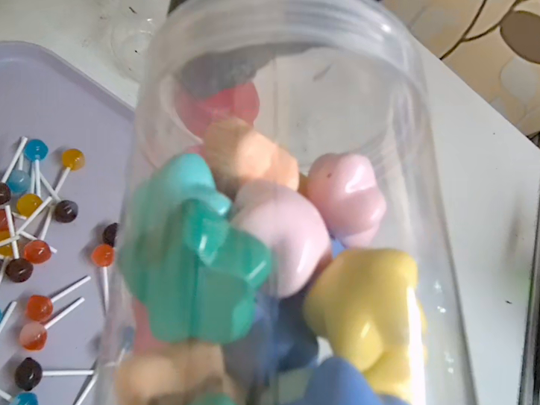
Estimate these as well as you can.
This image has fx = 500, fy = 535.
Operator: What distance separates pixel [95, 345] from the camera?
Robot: 317 mm or so.
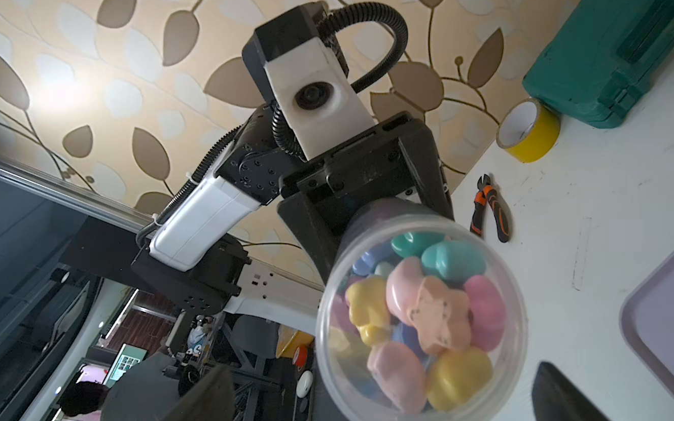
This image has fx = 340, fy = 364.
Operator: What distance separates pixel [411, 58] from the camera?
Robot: 642 mm or so.
